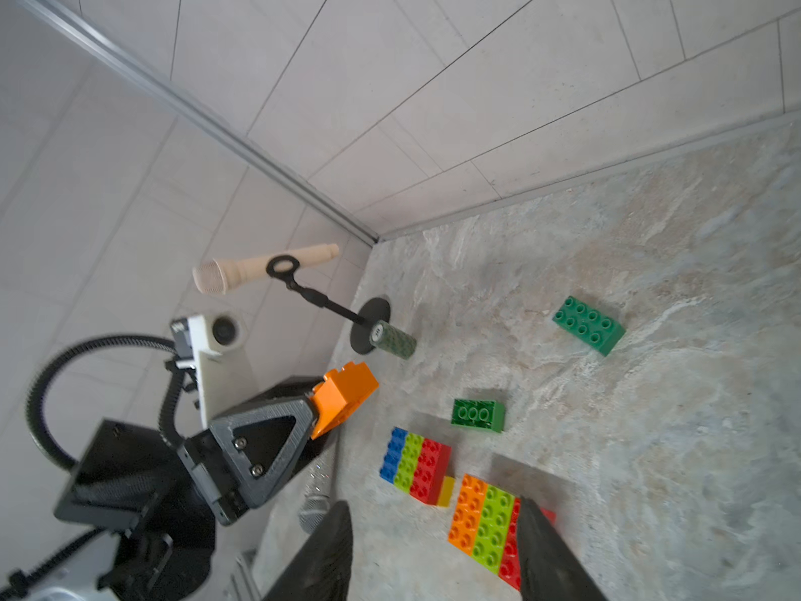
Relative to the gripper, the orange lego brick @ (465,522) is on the right.
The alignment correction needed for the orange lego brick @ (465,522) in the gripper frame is 3.6 cm to the right and 23.6 cm down.
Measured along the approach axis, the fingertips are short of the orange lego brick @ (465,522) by 16.0 cm.
